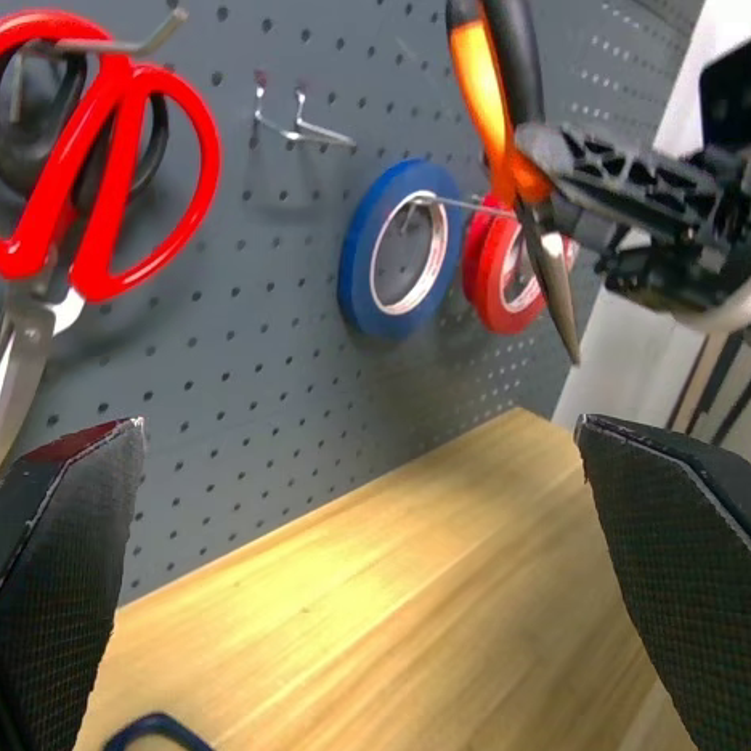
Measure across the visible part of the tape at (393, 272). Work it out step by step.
Physical size ≈ 11.0 cm
Edges: (373, 334), (430, 165)
Apparent size = √((430 − 373)² + (334 − 165)²) = 178 px
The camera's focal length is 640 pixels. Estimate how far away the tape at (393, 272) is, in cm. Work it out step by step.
Depth = focal length × physical size / apparent size = 640 × 11.0 / 178 = 39.6 cm
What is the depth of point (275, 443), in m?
0.413
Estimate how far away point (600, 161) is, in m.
0.222
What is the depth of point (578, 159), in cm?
22.3
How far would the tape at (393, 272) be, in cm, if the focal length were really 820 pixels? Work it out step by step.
Depth = focal length × physical size / apparent size = 820 × 11.0 / 178 = 50.7 cm
